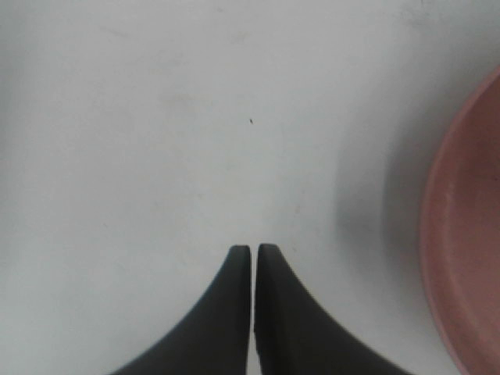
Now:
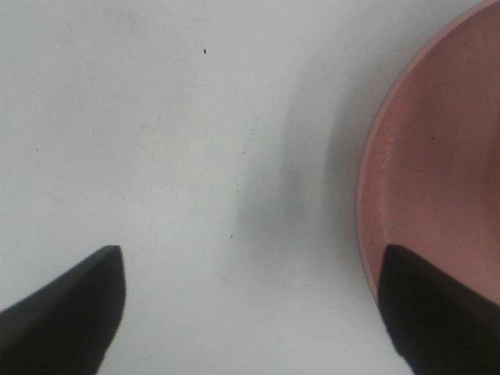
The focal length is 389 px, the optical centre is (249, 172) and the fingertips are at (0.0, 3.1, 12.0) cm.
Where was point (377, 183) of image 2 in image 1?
[440, 230]
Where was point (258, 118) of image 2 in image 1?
[308, 176]
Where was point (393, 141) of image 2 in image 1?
[452, 187]
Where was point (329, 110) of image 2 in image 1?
[379, 162]
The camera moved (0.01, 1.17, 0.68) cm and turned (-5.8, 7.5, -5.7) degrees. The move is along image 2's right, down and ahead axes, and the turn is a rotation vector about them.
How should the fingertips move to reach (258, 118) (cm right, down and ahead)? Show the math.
Match in image 1: (308, 176)
Lens distortion: small
Without the rotation = (308, 176) rotated by (5.8, -7.5, 5.7) degrees = (258, 140)
Parallax in y = 140 - 118 = 22 px
Pixels from centre = 140 - 172 = -32 px
Depth = (focal length · move down - pixels from centre · move ahead) / parallax = (389 · 1.17 - (-32) · 0.68) / 22 = (455.13 - (-21.76)) / 22 = 476.89 / 22 = 21.7 cm
Right of the camera = (x - centre x) · depth / focal length = (258 - 249) · 21.7 / 389 = 0.5 cm
Down from the camera = (y - centre y) · depth / focal length = (118 - 172) · 21.7 / 389 = -3.0 cm
Offset = (right, down, depth) - fingertips = (0.5, -3.0, 21.7) - (0.0, 3.1, 12.0) = (0.5, -6.1, 9.7) cm
Between the fingers? no
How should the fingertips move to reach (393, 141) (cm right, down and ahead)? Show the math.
Match in image 1: (452, 187)
Lens distortion: small
Without the rotation = (452, 187) rotated by (5.8, -7.5, 5.7) degrees = (390, 164)
Parallax in y = 164 - 141 = 23 px
Pixels from centre = 164 - 172 = -8 px
Depth = (focal length · move down - pixels from centre · move ahead) / parallax = (389 · 1.17 - (-8) · 0.68) / 23 = (455.13 - (-5.44)) / 23 = 460.57 / 23 = 20.0 cm
Right of the camera = (x - centre x) · depth / focal length = (393 - 249) · 20.0 / 389 = 7.4 cm
Down from the camera = (y - centre y) · depth / focal length = (141 - 172) · 20.0 / 389 = -1.6 cm
Offset = (right, down, depth) - fingertips = (7.4, -1.6, 20.0) - (0.0, 3.1, 12.0) = (7.4, -4.7, 8.0) cm
Between the fingers? no
